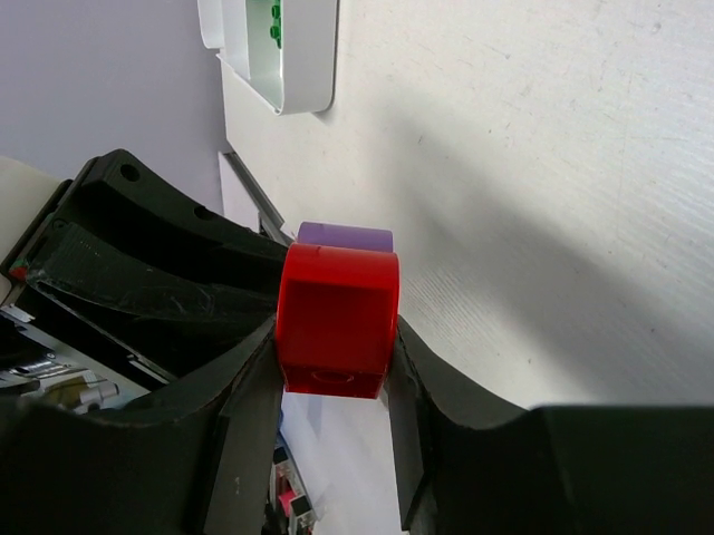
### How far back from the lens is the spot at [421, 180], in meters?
about 0.280 meters

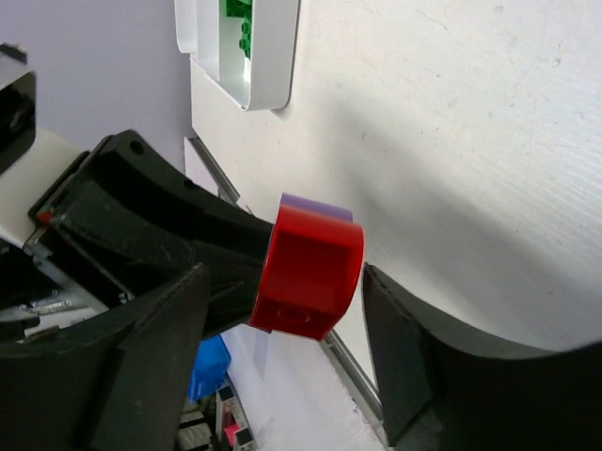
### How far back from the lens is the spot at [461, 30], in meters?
about 0.197 meters

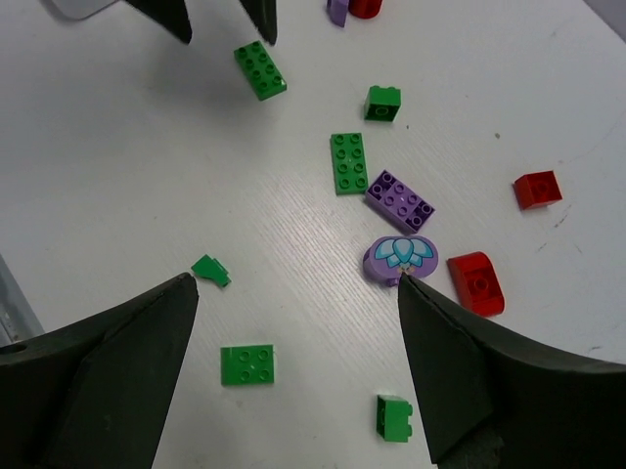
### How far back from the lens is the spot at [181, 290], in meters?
about 0.132 meters

